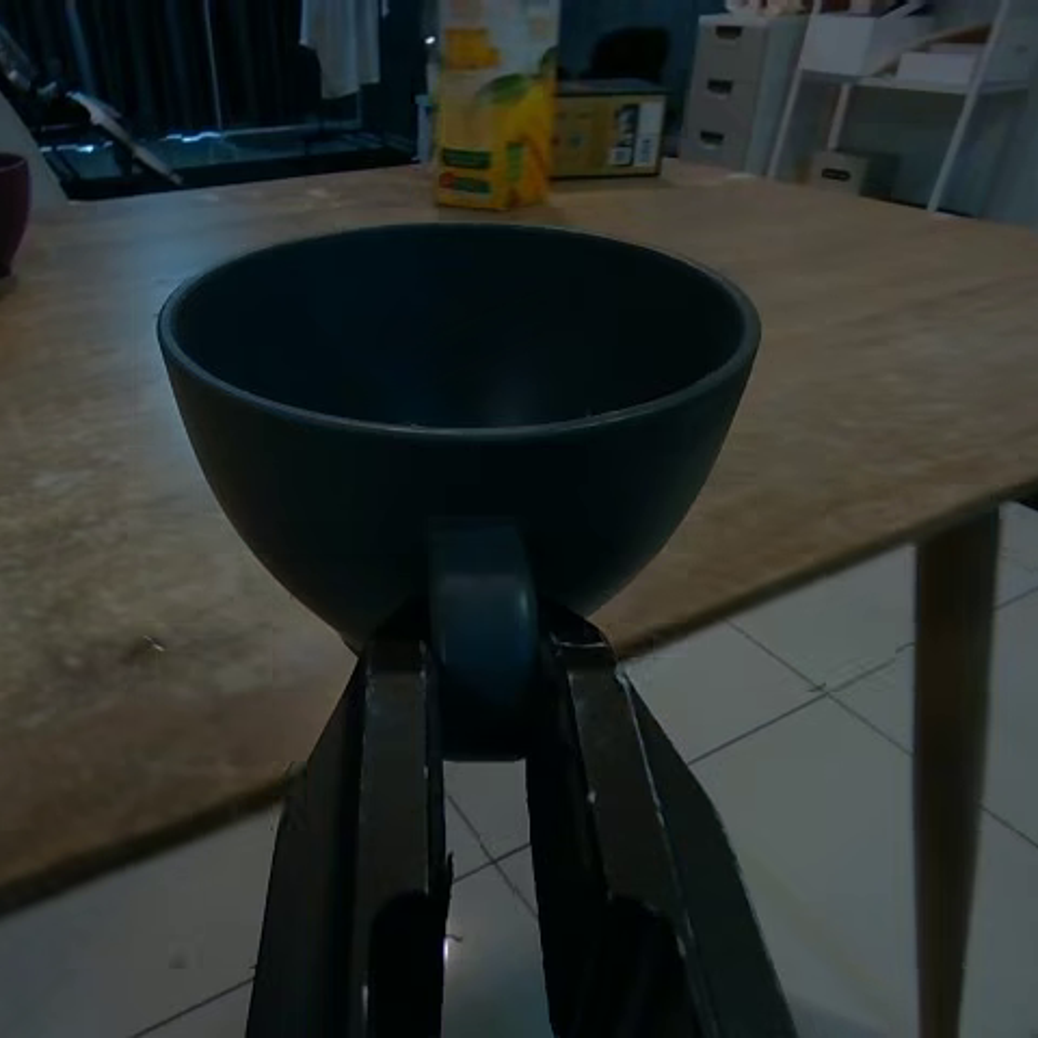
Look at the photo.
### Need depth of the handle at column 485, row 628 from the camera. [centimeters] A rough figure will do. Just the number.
9

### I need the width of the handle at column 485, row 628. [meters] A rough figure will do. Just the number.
0.01

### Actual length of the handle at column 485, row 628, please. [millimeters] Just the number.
28

